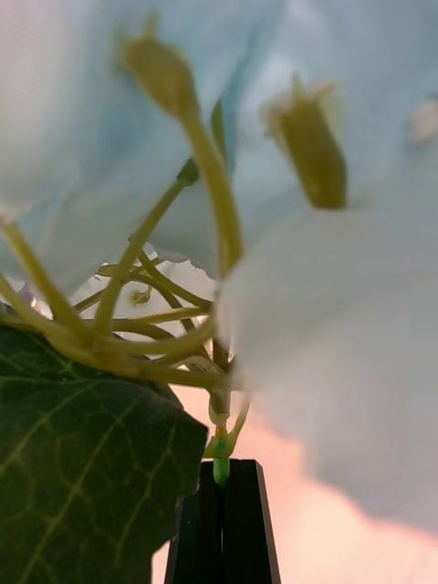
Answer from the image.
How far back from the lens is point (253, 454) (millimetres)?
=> Its depth is about 455 mm.
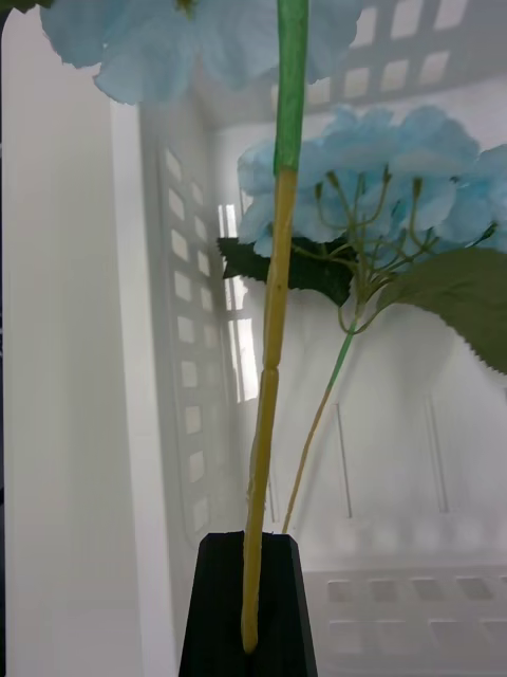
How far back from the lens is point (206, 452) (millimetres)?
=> Its depth is about 250 mm.
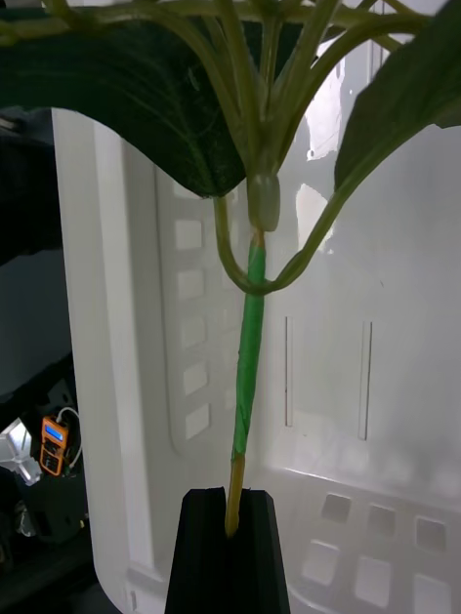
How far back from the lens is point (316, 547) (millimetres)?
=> Its depth is about 206 mm.
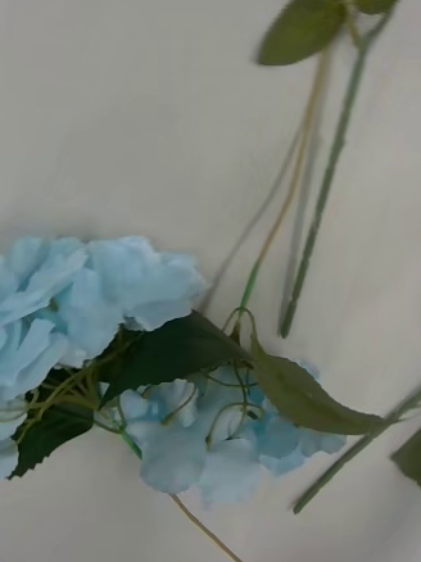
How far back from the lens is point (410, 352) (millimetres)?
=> Its depth is about 414 mm.
